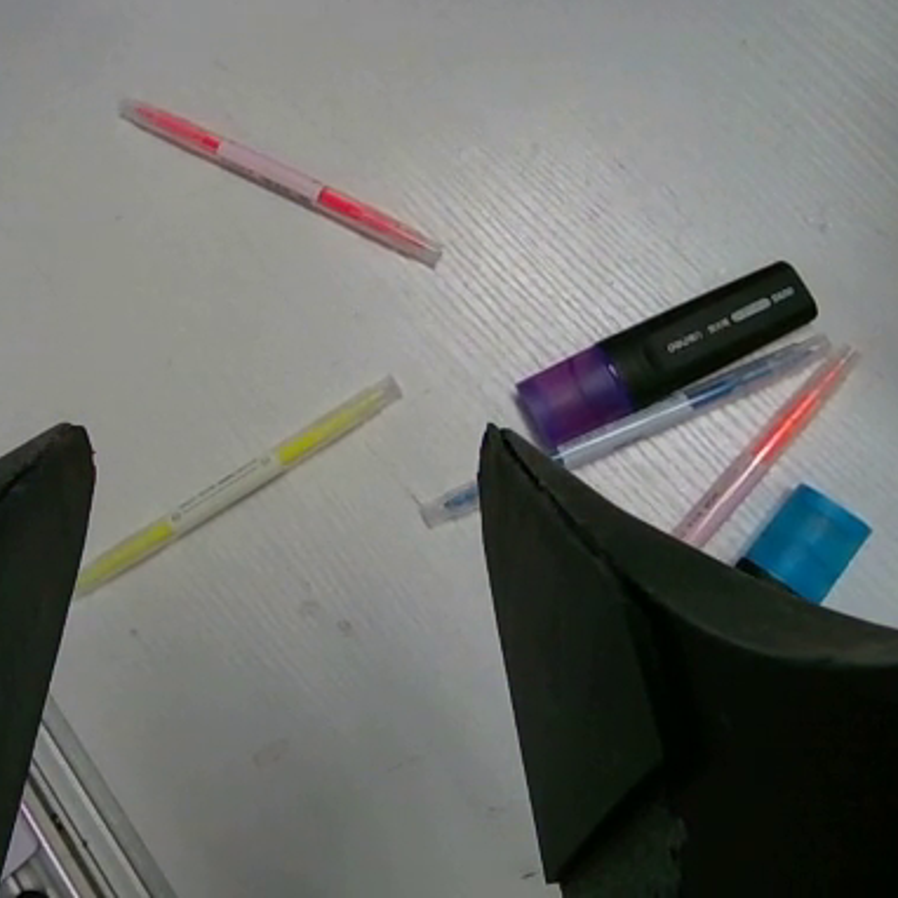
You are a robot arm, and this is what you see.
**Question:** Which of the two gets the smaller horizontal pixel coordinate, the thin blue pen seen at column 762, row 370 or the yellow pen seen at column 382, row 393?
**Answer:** The yellow pen

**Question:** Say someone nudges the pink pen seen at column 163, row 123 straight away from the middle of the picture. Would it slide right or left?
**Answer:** Left

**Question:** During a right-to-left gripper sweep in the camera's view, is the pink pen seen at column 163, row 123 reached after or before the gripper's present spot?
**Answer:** After

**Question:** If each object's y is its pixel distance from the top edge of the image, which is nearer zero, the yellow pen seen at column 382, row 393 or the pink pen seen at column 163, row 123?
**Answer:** The pink pen

